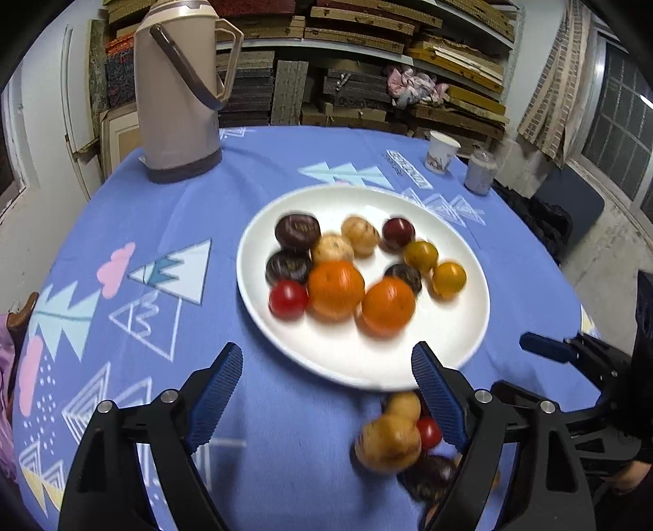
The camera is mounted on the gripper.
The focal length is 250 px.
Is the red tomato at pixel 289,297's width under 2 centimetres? no
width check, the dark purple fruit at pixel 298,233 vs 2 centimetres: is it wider yes
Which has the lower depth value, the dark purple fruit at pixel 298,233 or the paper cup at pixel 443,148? the dark purple fruit
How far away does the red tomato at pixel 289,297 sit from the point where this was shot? about 0.196 metres
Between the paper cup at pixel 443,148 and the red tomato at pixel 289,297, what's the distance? about 0.483 metres
